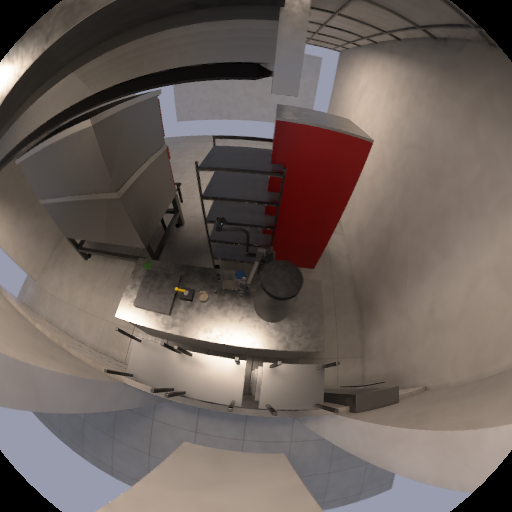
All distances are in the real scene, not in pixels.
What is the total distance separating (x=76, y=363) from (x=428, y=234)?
10.970 ft

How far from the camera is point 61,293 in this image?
2.43 meters

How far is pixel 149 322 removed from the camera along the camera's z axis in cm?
163.2

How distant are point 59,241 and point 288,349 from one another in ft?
18.89

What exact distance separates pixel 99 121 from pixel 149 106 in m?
0.88

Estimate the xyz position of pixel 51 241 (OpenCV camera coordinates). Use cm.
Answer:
(-511.8, -36.3, 288.3)

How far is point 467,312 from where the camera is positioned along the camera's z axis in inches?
32.90

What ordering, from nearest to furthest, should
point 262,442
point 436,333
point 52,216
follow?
point 436,333 → point 262,442 → point 52,216

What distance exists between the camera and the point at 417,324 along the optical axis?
1.44 m

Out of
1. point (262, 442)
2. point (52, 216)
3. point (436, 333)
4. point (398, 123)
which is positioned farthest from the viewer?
point (52, 216)

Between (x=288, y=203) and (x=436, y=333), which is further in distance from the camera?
(x=288, y=203)

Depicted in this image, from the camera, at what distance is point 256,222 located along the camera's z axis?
224.4 centimetres

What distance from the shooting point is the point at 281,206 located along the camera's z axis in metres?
2.20

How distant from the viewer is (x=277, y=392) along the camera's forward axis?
2.487 ft

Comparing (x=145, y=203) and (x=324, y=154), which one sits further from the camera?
(x=145, y=203)

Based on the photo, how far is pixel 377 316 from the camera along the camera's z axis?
7.309ft

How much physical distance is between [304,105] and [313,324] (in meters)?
9.96

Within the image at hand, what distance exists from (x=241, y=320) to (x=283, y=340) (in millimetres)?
433

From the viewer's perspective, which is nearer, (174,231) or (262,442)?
(262,442)

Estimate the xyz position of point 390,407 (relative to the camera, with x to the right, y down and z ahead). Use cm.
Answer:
(97.1, 109.4, 84.6)

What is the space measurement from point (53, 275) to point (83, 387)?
13.443 feet

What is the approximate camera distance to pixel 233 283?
1894 mm

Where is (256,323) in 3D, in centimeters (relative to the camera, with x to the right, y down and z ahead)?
(0.5, 62.9, 173.0)
